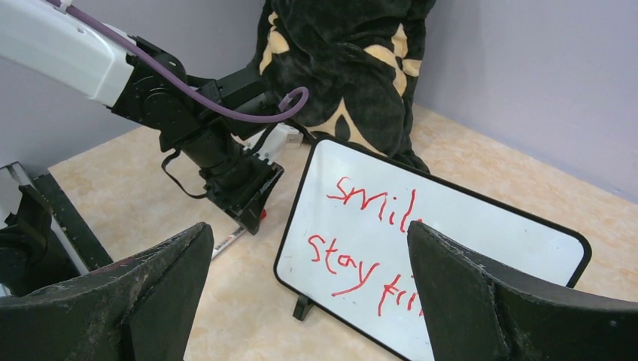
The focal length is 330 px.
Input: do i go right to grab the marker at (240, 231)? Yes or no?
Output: No
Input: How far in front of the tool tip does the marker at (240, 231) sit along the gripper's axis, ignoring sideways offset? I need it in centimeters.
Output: 19.6 cm
